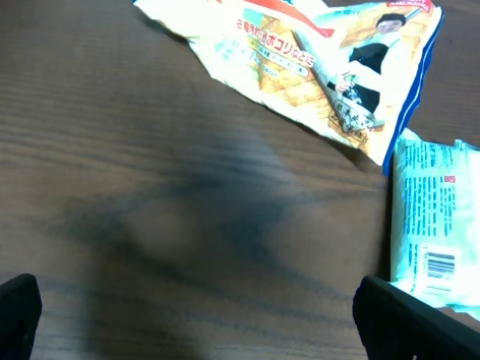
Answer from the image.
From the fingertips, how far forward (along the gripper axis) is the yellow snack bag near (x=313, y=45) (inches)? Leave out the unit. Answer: 6.2
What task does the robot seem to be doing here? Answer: It seems to be getting ready to pick up packets from a wooden surface.
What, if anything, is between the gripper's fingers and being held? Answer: Nothing, it looks empty
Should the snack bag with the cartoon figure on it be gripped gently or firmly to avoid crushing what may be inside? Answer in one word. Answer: Gently
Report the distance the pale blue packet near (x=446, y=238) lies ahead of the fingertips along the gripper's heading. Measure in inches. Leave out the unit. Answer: 3.0
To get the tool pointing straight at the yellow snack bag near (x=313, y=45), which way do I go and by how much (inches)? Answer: right by 3.0, then up by 2.2
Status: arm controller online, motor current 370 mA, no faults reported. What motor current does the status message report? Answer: 370 mA
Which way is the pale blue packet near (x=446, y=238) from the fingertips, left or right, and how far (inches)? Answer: right by 5.5
